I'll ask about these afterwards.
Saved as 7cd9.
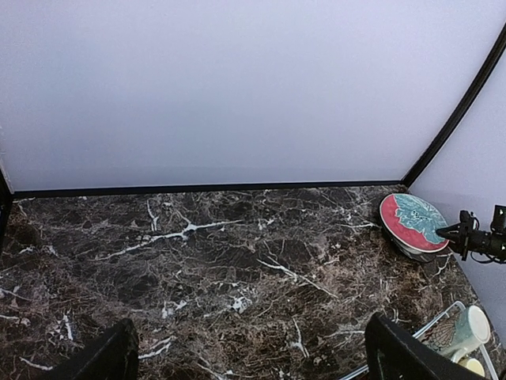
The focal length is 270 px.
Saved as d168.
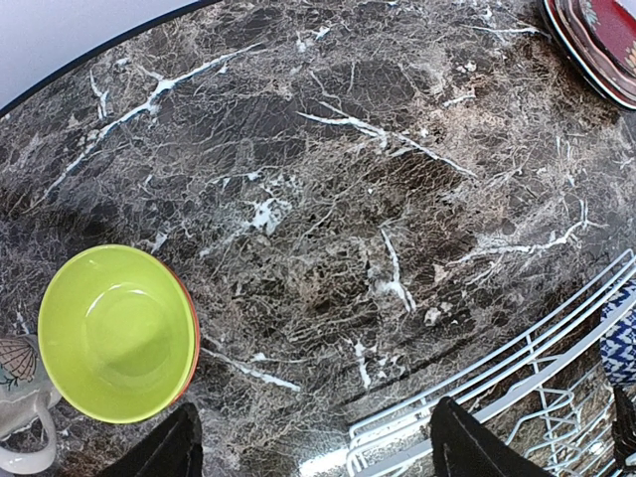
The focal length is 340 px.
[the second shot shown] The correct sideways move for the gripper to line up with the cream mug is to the left.
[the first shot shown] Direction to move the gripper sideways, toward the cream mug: right.
